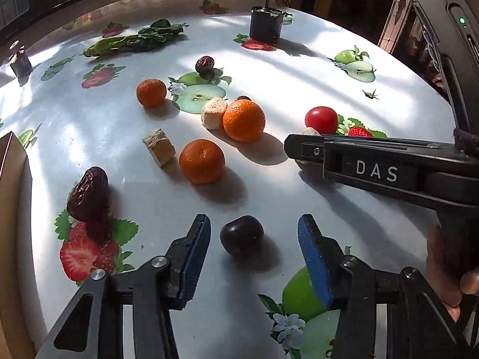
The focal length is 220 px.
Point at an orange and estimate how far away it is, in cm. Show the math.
Position in the image: (244, 117)
Edge pixels: (223, 114), (264, 127)
Span in the image = √((264 - 223)² + (127 - 114)²) = 43 px
Real span ≈ 3.5 cm
Depth = focal length × real span / span in the image = 220 × 3.5 / 43 = 17.9 cm
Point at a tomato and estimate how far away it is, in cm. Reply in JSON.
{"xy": [323, 119], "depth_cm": 18.1}
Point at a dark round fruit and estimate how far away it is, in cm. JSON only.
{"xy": [240, 236], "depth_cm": 12.0}
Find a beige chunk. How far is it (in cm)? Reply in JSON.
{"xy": [158, 143], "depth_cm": 14.8}
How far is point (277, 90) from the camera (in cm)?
24.7
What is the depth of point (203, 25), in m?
0.387
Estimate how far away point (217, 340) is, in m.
0.094
